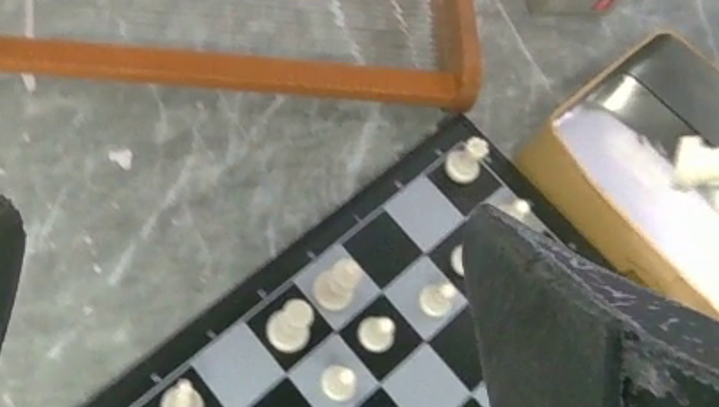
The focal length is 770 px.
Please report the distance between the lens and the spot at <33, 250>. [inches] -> 14.7 inches
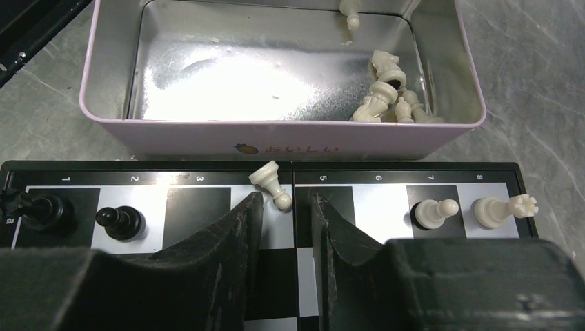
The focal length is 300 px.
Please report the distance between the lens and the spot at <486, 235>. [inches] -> 6.6 inches
